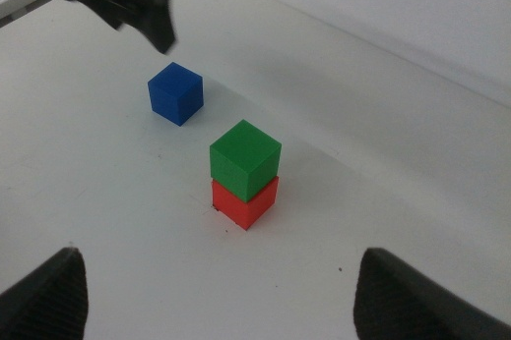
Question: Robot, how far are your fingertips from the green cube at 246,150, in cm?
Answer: 30.9 cm

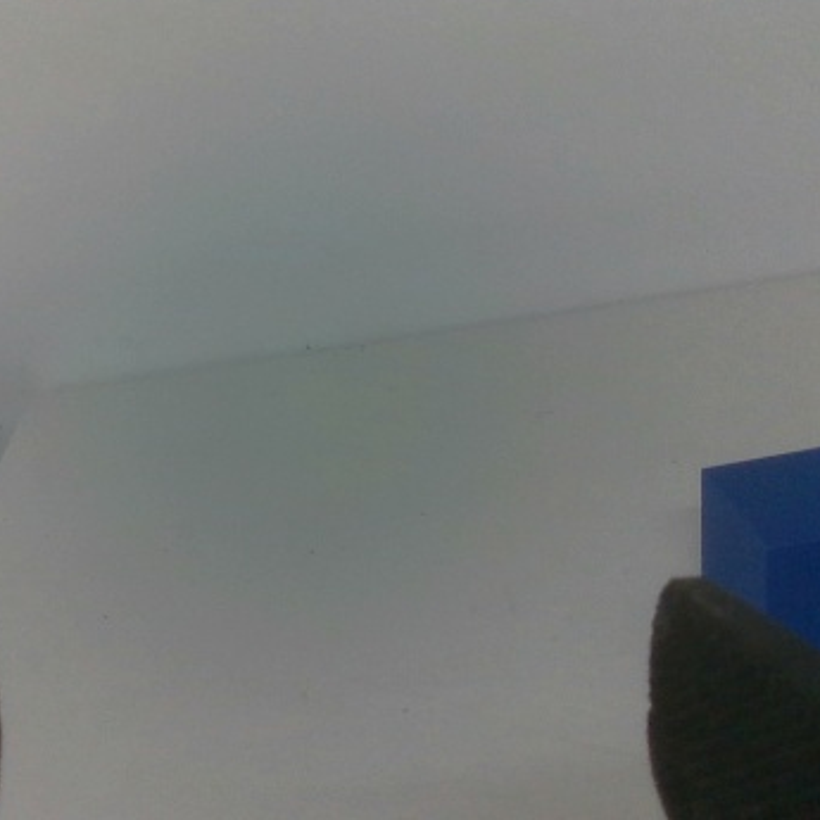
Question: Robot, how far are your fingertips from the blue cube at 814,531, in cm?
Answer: 26.8 cm

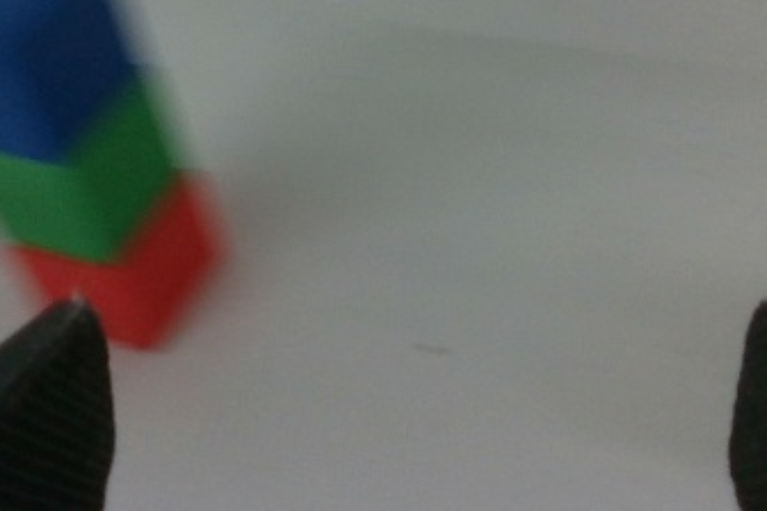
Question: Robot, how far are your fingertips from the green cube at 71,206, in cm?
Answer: 23.4 cm

